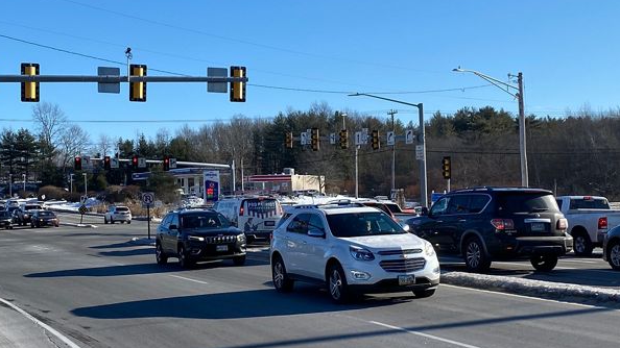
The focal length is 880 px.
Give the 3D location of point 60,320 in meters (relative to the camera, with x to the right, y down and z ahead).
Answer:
(-4.30, 2.52, 15.14)

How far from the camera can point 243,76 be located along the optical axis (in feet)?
93.5

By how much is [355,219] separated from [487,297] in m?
2.85

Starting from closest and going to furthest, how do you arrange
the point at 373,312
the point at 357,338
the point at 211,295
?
the point at 357,338 < the point at 373,312 < the point at 211,295

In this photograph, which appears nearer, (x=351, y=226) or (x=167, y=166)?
(x=351, y=226)

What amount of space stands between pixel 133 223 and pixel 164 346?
62.3 meters

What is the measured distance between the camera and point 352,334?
12.2 meters

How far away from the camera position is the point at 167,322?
14116mm

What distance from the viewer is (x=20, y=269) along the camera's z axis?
94.5 ft

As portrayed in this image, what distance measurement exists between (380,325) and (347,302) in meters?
2.78

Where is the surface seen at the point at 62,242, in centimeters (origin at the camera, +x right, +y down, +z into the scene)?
(-1277, 353, 4535)

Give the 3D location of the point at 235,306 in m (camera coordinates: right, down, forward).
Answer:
(-1.34, 2.39, 15.78)

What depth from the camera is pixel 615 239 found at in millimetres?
20364

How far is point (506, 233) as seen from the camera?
19.5 meters

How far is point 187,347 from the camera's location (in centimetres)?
1166

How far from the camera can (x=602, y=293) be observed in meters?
14.6

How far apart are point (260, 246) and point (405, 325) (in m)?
21.9

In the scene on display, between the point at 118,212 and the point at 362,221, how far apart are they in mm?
61725

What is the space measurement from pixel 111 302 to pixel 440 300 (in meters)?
6.58

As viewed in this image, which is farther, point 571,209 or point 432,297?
point 571,209

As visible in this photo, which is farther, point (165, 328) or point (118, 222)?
point (118, 222)

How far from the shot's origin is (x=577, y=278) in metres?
18.8

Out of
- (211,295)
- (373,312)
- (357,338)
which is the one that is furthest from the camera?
(211,295)
